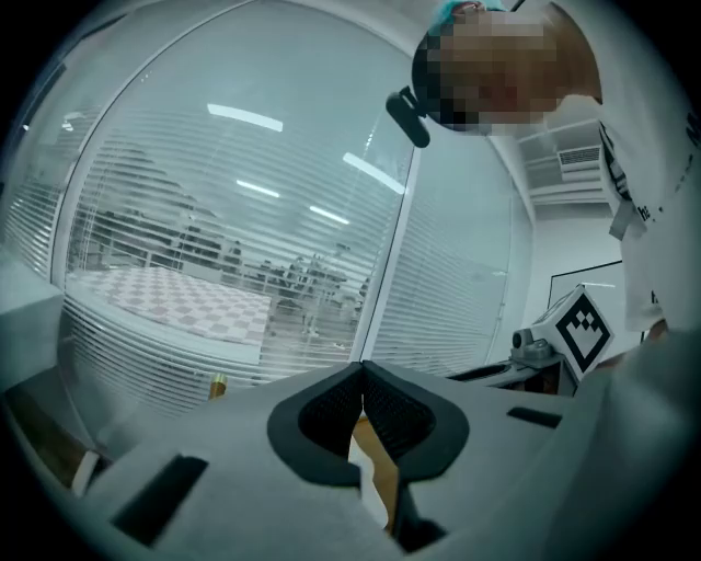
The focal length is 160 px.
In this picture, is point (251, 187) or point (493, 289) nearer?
point (251, 187)

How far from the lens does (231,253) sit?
1.016 feet

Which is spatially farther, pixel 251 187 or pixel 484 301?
pixel 484 301

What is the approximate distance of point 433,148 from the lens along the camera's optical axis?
541 mm

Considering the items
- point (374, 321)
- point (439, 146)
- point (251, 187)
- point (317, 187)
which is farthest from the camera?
point (439, 146)

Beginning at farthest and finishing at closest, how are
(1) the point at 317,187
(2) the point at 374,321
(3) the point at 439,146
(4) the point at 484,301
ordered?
(4) the point at 484,301 > (3) the point at 439,146 > (2) the point at 374,321 > (1) the point at 317,187

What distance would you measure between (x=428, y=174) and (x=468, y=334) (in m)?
0.823

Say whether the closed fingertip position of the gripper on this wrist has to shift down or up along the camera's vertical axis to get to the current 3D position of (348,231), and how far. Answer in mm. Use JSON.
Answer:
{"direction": "up", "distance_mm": 183}

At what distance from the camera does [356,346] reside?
0.475 meters

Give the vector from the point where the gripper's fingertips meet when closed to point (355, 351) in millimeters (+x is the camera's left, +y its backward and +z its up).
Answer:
(9, -365, -161)

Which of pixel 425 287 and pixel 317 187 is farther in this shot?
pixel 425 287

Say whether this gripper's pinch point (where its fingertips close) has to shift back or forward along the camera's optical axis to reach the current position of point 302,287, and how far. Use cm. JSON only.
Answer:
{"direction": "forward", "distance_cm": 28.3}

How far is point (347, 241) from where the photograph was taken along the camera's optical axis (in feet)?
1.414

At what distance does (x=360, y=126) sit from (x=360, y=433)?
0.899 meters

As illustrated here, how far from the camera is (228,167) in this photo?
0.901ft

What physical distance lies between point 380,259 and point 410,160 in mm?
380

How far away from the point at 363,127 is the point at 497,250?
1036 mm

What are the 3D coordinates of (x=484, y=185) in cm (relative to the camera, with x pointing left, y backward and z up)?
(-75.7, -74.5, 55.7)

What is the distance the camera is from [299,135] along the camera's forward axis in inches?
13.12

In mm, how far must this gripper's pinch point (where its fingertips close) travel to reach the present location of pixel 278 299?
321

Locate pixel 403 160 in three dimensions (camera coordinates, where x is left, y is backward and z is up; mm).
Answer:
(-163, -481, 410)

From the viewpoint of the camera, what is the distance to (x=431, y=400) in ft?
0.207

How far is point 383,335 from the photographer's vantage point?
51.9cm

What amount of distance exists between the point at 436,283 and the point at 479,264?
1.247 ft

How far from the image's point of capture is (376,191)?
451 millimetres

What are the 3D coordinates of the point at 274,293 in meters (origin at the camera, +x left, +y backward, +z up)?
(0.190, -0.363, -0.030)

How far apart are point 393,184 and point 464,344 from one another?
34.71 inches
